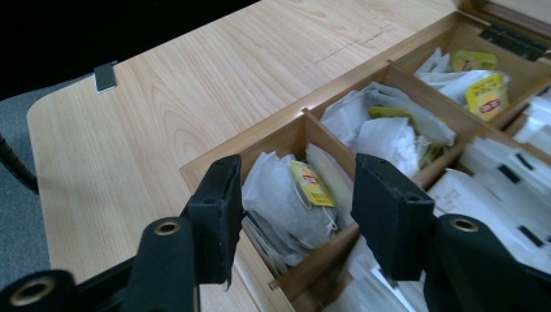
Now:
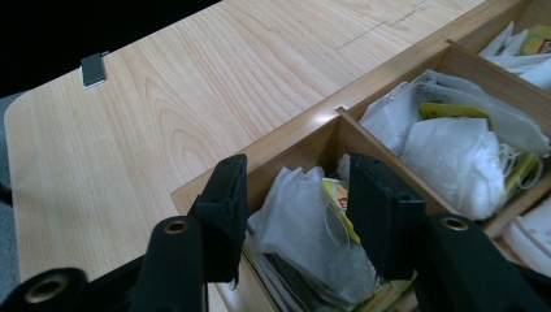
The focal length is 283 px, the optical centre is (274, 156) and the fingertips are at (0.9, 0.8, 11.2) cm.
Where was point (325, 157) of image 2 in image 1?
[297, 147]
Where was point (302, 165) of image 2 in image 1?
[276, 150]
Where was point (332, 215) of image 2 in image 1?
[297, 186]
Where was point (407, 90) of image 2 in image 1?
[356, 96]
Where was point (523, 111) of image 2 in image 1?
[432, 112]
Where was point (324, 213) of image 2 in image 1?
[292, 185]
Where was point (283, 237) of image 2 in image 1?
[260, 198]
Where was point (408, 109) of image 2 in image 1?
[359, 111]
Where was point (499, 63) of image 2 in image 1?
[427, 78]
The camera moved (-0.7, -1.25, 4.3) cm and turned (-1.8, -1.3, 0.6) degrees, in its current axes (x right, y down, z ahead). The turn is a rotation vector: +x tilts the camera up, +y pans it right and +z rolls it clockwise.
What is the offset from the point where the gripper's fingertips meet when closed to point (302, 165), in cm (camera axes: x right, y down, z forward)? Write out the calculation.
In image 1: (276, 150)
Lens distortion: small
With the camera's turn undone = (276, 150) rotated by (1.8, 1.3, -0.6) degrees = (282, 141)
Shift in y = 141 - 165 = -24 px
Pixels from centre = 141 - 156 = -15 px
Depth = (focal length * move down - pixels from centre * move ahead) / shift = (283 * (-1.25) - (-15) * 4.3) / (-24) = (-353.75 - (-64.5)) / (-24) = -289.25 / (-24) = 12.1 cm
Right of the camera = (x - centre x) * depth / focal length = (302 - 274) * 12.1 / 283 = 1.2 cm
Down from the camera = (y - centre y) * depth / focal length = (165 - 156) * 12.1 / 283 = 0.4 cm
From the fingertips = (right, down, depth) - fingertips = (1.2, 0.4, 12.1) - (0.9, 0.8, 11.2) = (0.3, -0.4, 0.9) cm
If I closed now, would that point be between the fingertips? maybe
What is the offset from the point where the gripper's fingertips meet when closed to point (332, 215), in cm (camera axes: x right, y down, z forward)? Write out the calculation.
In image 1: (297, 186)
Lens distortion: small
With the camera's turn undone = (297, 186) rotated by (1.8, 1.3, -0.6) degrees = (304, 177)
Shift in y = 177 - 215 = -38 px
Pixels from centre = 177 - 156 = 21 px
Depth = (focal length * move down - pixels from centre * move ahead) / shift = (283 * (-1.25) - 21 * 4.3) / (-38) = (-353.75 - 90.3) / (-38) = -444.05 / (-38) = 11.7 cm
Right of the camera = (x - centre x) * depth / focal length = (332 - 274) * 11.7 / 283 = 2.4 cm
Down from the camera = (y - centre y) * depth / focal length = (215 - 156) * 11.7 / 283 = 2.4 cm
From the fingertips = (right, down, depth) - fingertips = (2.4, 2.4, 11.7) - (0.9, 0.8, 11.2) = (1.5, 1.6, 0.5) cm
If I closed now, would that point be between the fingertips? maybe
